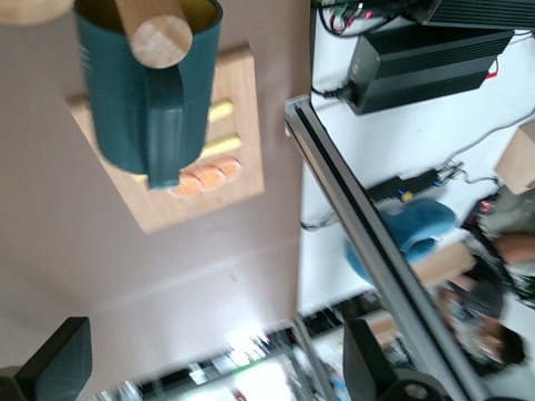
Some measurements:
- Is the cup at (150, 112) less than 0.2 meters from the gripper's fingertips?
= yes
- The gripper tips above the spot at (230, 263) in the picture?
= no
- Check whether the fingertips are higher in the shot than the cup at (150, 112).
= no
